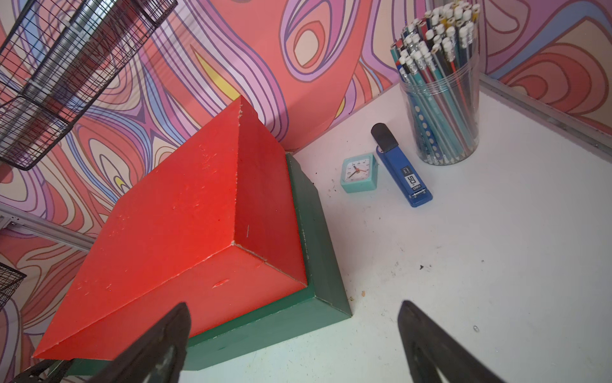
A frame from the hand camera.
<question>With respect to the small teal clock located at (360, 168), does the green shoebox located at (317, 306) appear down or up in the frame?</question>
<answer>Down</answer>
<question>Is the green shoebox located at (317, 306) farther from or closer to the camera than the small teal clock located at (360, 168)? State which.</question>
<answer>Closer</answer>
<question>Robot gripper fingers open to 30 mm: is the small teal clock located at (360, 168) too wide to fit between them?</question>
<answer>Yes</answer>
